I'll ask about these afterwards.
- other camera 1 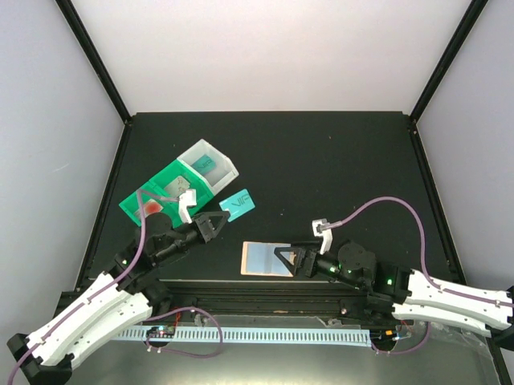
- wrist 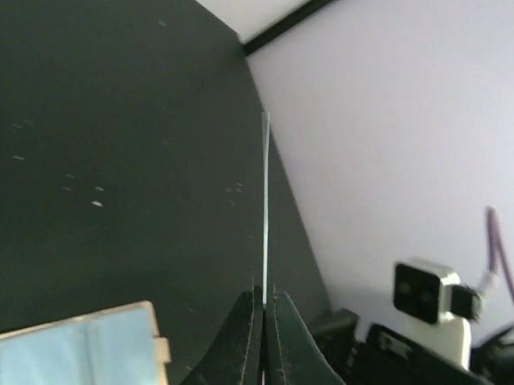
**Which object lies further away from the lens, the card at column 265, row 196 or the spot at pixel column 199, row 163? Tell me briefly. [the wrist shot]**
Probably the card at column 265, row 196.

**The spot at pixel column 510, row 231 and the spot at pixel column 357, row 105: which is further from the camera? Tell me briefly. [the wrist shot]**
The spot at pixel column 357, row 105, by depth.

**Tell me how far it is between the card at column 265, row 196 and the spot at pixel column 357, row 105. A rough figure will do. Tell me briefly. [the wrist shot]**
roughly 32 cm

